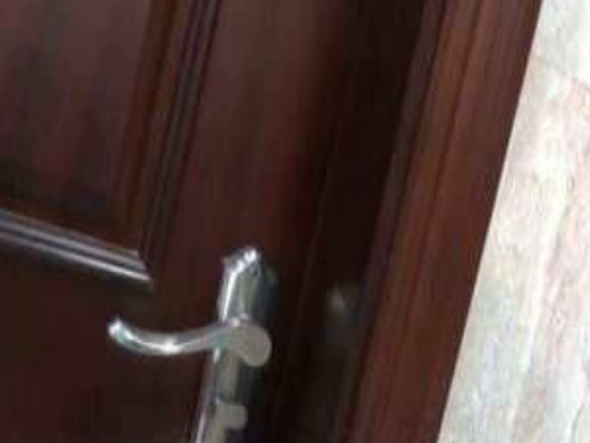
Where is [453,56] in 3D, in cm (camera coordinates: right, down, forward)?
(10.4, -8.1, 42.3)

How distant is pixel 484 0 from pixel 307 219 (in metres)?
0.178

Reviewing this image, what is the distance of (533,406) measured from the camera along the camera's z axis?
0.486m

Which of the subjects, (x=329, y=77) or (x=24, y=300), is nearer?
(x=24, y=300)

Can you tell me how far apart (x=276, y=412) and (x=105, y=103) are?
8.51 inches

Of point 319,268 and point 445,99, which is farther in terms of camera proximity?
point 319,268

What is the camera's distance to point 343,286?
459 millimetres

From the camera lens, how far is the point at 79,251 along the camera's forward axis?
44.8cm

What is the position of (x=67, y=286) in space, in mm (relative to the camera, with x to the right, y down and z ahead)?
(-158, 34, 447)

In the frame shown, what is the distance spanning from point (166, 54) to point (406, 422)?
0.255m

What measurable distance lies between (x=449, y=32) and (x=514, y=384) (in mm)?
203

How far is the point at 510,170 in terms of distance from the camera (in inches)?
18.04

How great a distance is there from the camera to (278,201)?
49.9cm

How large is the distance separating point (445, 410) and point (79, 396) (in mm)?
263

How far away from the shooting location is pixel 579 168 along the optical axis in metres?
0.480

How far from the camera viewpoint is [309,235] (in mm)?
509

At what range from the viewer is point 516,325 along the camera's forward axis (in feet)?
1.551

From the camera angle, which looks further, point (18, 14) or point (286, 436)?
point (286, 436)

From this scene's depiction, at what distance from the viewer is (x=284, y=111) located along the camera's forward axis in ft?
1.623

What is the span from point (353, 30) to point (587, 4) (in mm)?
172

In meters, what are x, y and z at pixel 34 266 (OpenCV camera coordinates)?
(-0.178, 0.023, 0.438)
